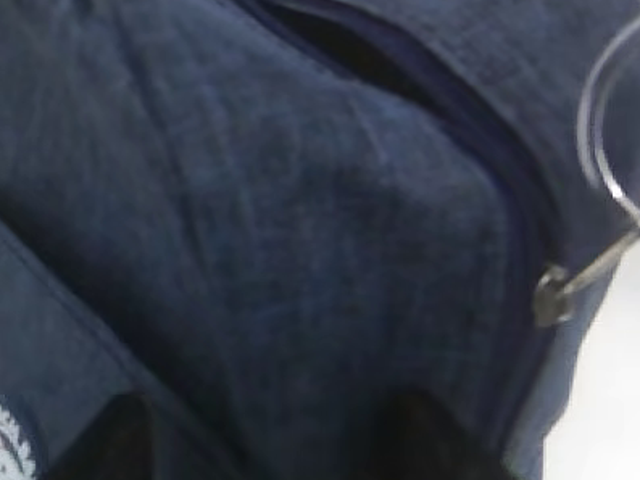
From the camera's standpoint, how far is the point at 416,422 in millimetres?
106

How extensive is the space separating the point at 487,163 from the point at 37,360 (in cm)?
9.4

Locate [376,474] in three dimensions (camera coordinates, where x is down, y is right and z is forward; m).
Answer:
(0.035, 0.008, 0.119)

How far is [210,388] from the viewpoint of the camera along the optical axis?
0.12 meters

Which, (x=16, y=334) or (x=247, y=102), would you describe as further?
(x=16, y=334)

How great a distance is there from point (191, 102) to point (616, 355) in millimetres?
262

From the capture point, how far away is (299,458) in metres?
0.11

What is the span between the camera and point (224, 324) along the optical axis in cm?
10.9

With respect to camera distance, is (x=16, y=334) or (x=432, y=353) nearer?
(x=432, y=353)

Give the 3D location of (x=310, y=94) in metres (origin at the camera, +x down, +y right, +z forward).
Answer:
(-0.020, -0.001, 0.111)

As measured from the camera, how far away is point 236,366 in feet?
0.36

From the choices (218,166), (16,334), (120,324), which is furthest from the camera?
(16,334)

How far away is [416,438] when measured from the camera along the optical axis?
102 millimetres

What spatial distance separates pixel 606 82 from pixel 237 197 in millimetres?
59

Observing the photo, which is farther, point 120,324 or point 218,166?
point 120,324

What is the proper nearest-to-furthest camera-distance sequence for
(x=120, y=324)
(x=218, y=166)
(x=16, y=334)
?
(x=218, y=166), (x=120, y=324), (x=16, y=334)

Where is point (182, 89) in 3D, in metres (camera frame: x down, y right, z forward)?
(-0.021, -0.019, 0.109)

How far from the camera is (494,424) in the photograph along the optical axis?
127 millimetres

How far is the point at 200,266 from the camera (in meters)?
0.11

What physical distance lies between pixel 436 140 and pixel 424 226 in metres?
0.01

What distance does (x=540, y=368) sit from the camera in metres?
0.13
